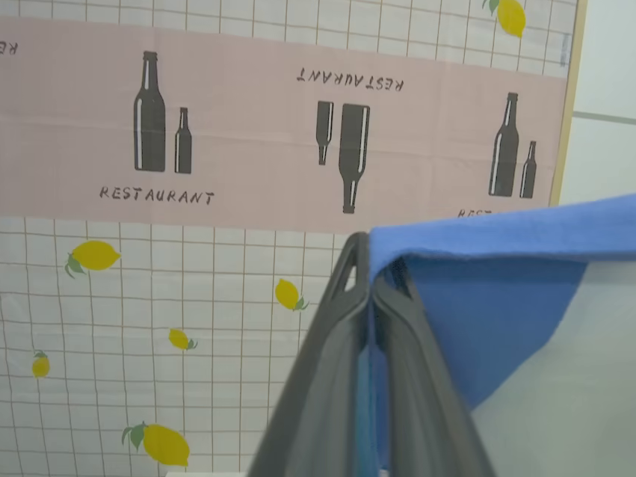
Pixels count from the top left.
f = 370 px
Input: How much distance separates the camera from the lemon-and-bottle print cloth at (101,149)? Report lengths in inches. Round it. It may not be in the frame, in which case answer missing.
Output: Approx. 23 in
